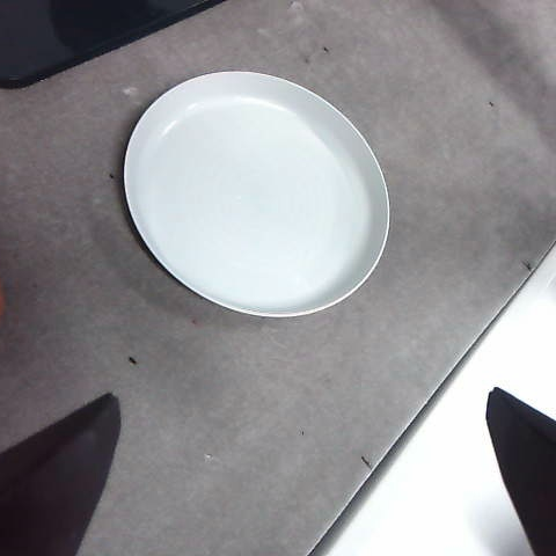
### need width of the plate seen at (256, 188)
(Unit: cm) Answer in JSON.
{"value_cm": 18.7}

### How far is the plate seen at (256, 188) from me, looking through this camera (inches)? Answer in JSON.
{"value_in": 14.7}

